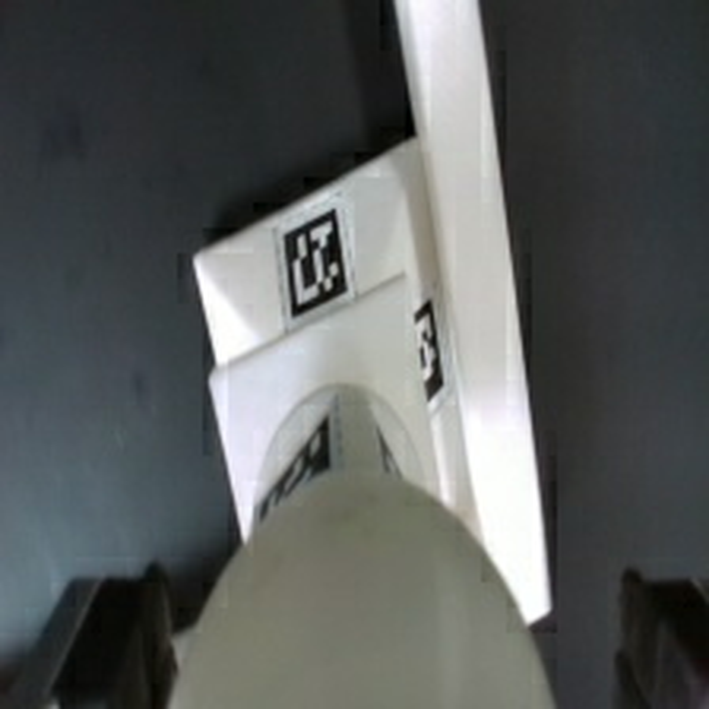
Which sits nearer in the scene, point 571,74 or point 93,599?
point 93,599

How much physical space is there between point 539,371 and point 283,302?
10.3cm

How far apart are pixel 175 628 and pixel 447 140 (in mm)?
158

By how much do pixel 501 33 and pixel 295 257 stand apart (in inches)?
3.45

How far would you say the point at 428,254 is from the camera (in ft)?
0.59

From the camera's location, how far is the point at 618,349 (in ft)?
0.66

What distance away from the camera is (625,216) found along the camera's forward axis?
193mm

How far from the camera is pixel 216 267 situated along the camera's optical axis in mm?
178

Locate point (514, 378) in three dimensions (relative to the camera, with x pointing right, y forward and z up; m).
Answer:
(0.052, 0.168, -0.006)

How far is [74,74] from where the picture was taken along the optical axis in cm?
18.1

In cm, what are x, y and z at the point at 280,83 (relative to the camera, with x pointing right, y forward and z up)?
(-2.9, 18.3, 5.4)

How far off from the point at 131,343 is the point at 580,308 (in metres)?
0.18

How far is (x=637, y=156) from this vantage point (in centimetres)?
18.9

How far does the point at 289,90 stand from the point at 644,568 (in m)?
0.18

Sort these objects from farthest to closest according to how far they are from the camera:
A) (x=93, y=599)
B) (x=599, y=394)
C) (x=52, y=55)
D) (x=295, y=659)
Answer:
(x=599, y=394), (x=52, y=55), (x=93, y=599), (x=295, y=659)

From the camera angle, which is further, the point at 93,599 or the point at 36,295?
the point at 36,295

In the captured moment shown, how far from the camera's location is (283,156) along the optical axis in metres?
0.19

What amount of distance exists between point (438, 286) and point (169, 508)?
0.393 feet

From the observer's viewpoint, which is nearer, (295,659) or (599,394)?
(295,659)

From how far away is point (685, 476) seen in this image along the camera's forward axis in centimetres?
20.9

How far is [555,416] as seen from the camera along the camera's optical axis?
0.666ft

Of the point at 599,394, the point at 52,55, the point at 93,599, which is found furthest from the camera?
the point at 599,394

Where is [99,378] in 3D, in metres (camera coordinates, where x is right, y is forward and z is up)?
(-0.102, 0.197, -0.007)
